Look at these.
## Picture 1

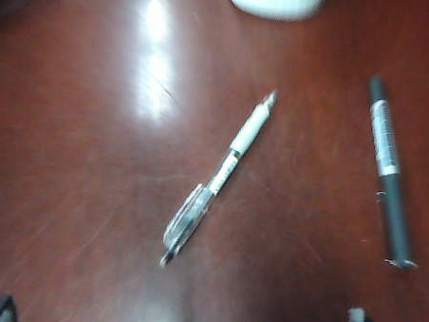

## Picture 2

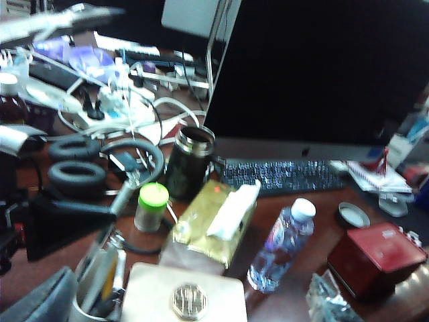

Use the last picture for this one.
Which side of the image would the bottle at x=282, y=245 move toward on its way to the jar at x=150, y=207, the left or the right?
Left
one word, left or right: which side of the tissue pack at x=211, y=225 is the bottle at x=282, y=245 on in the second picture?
Right
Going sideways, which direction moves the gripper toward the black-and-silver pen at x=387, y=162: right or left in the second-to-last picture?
Right
